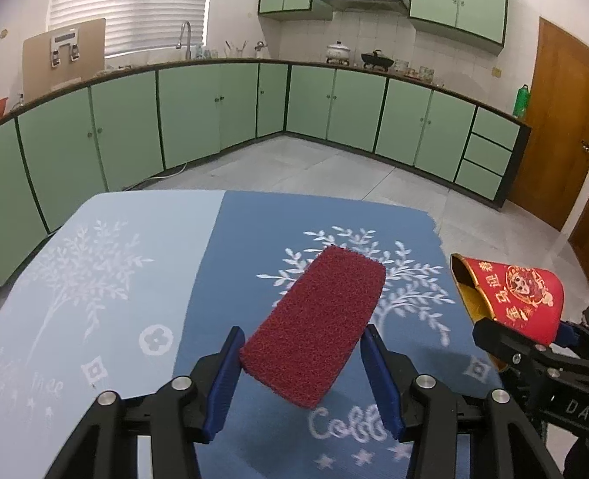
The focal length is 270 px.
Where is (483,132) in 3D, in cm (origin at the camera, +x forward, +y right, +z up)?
(149.8, 138.8, 83.2)

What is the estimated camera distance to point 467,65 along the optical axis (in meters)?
1.633

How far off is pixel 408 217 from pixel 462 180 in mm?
1859

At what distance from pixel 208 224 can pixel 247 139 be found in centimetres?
199.9

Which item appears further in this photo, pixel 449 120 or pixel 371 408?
pixel 449 120

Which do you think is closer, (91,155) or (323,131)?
(91,155)

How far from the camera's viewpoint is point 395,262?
0.300 meters

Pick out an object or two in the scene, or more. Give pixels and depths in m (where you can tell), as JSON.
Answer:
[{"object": "blue tablecloth", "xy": [164, 261], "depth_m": 0.270}, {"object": "wooden door", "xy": [564, 117]}]

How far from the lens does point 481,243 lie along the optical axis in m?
1.276

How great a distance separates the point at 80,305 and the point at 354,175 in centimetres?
181.1

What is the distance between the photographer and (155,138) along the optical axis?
4.630ft

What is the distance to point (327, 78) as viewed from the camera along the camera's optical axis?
2.005 m

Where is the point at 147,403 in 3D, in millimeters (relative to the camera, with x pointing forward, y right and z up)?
(64, -48, -51)

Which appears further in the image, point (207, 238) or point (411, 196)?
point (411, 196)

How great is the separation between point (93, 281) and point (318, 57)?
9.778ft

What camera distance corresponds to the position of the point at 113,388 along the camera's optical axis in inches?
5.92

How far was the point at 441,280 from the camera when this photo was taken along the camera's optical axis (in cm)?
27.7

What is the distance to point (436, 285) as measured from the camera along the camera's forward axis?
10.65 inches
